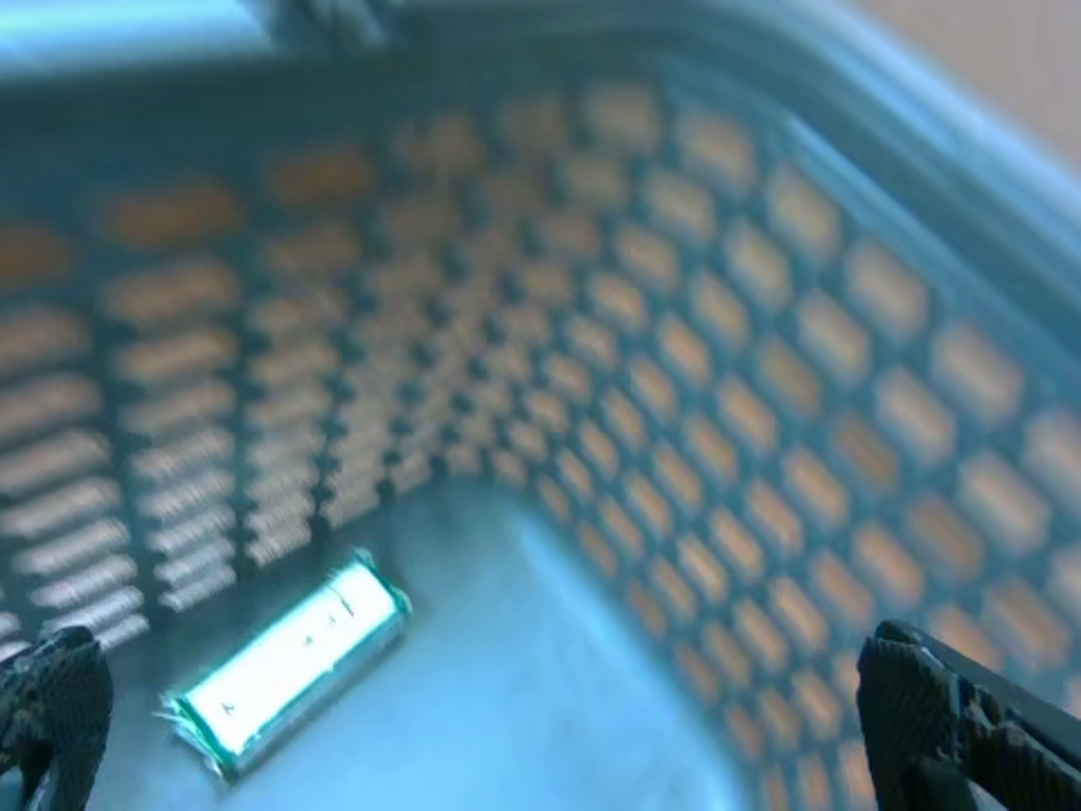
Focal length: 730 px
**Question:** Planning a pinch grasp: is the small packet narrower than the 8 cm finger gap?
**Answer:** Yes

**Question:** How far does the small packet lie from the point of view of this shot? [centimeters]
**Answer:** 28.1

